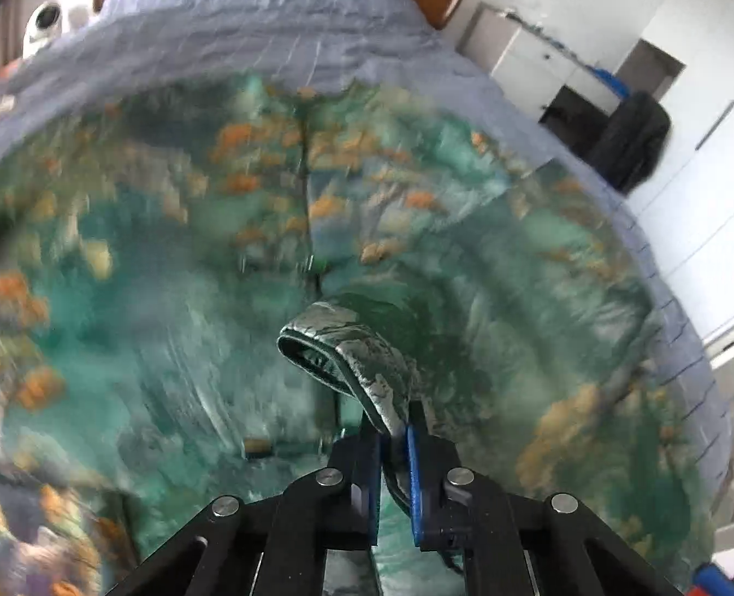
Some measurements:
From the camera, the surface at (x=548, y=110) is more distant than the surface at (x=144, y=135) by 122 cm.
The surface at (x=437, y=69) has a depth from the camera of 66 cm.
From the camera's viewpoint, the closer of the surface at (x=450, y=59) and the surface at (x=333, y=335) is the surface at (x=333, y=335).
